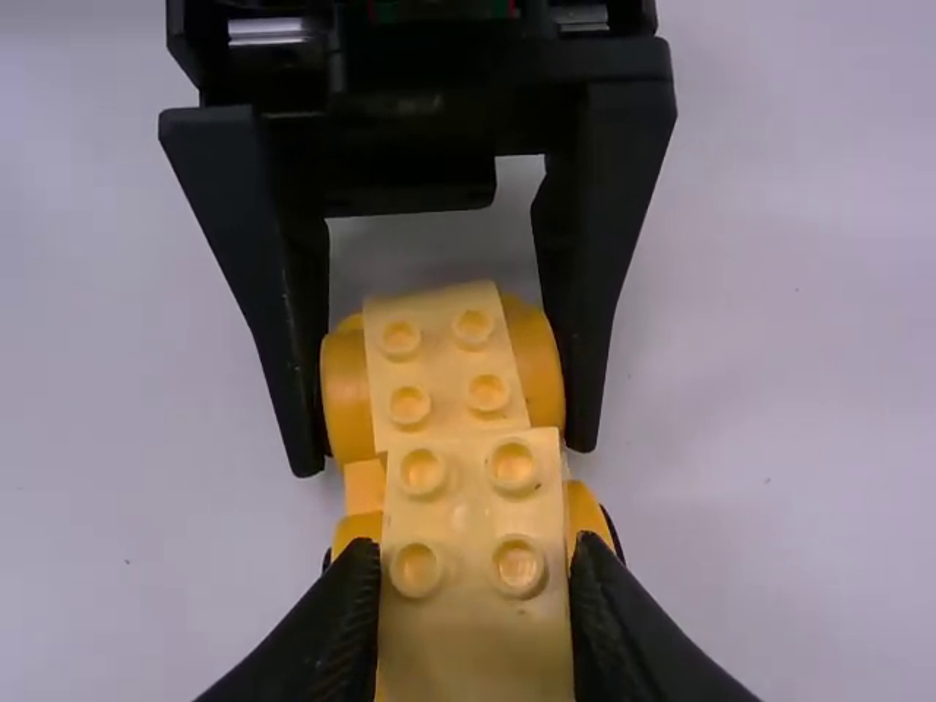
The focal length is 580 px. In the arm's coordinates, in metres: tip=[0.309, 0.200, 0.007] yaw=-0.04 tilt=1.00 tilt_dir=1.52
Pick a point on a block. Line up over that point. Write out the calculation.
Block: pixel (443, 379)
Spot straight below the gripper: (473, 568)
Offset right in the picture ≈ -0.007 m
Offset up in the picture ≈ 0.039 m
Picture right, in the arm's axes = (cos(yaw), sin(yaw)) = (cos(-0.04), sin(-0.04)) = (0.999, -0.040)
Picture up, in the arm's axes = (-sin(yaw), cos(yaw)) = (0.040, 0.999)
Move = offset right × picture right + offset up × picture up = -0.007 × (0.999, -0.040) + 0.039 × (0.040, 0.999) = (-0.005, 0.039) m
New position = tip + move = (0.309, 0.200) + (-0.005, 0.039) = (0.304, 0.239) m
Length of the move = √((-0.005)² + 0.039²) = 0.039 m
Lined up to begin with (within 0.02 m)? 0.039 ≥ 0.02, so no
